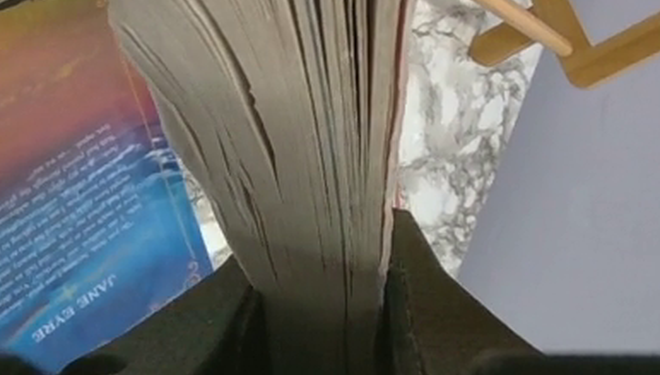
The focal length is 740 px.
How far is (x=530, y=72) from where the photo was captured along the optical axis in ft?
2.656

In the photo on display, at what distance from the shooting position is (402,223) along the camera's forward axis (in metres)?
0.128

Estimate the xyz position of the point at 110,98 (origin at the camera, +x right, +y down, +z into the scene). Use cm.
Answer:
(-9.8, -4.0, 33.5)

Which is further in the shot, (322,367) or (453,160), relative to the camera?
(453,160)

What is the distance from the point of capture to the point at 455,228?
800mm

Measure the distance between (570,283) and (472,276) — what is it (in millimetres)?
116

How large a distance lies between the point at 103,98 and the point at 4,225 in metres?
0.068

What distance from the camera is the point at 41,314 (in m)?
0.362

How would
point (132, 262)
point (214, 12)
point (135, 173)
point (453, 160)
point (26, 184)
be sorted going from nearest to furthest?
1. point (214, 12)
2. point (26, 184)
3. point (135, 173)
4. point (132, 262)
5. point (453, 160)

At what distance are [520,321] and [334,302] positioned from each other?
0.792 meters

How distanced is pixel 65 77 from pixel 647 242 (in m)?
0.653

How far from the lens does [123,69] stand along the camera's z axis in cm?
33.3

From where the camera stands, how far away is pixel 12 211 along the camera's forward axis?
1.071ft

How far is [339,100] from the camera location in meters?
0.082

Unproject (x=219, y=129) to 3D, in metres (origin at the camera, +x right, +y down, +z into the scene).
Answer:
(-0.012, -0.007, 0.084)

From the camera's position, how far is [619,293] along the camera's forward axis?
31.11 inches

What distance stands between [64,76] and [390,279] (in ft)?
0.820

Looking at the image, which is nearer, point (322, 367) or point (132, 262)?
point (322, 367)

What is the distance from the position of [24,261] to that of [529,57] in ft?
1.952

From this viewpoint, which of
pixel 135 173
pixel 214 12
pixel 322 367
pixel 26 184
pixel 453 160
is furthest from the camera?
pixel 453 160

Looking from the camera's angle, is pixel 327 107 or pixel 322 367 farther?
pixel 322 367

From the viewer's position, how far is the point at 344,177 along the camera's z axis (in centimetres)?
8.8

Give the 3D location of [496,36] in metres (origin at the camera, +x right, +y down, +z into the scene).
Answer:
(0.151, -0.136, 0.654)
